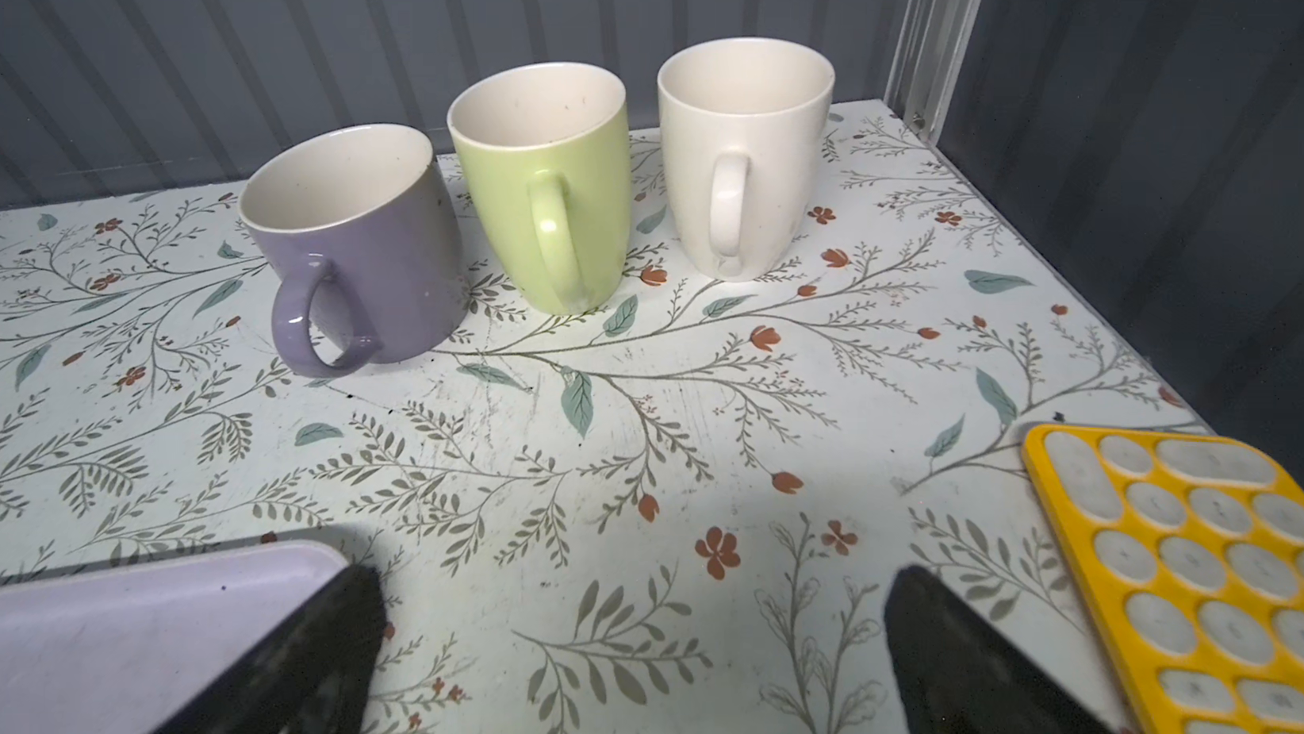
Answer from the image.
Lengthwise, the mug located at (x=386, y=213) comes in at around 12 centimetres.
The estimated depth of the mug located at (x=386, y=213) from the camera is 23 centimetres.
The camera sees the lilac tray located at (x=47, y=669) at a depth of 19 centimetres.
